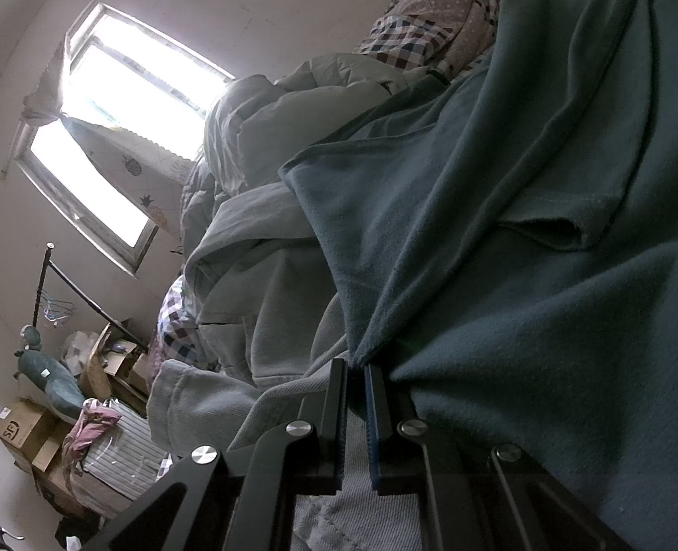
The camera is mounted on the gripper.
Prompt: what depth is the dark teal T-shirt at (532, 224) at
Response: Somewhere near 92 mm.

Prompt: what depth is the point at (430, 40) at
Response: Somewhere near 528 mm.

Prompt: what depth is the point at (148, 106) at
Response: Somewhere near 1038 mm.

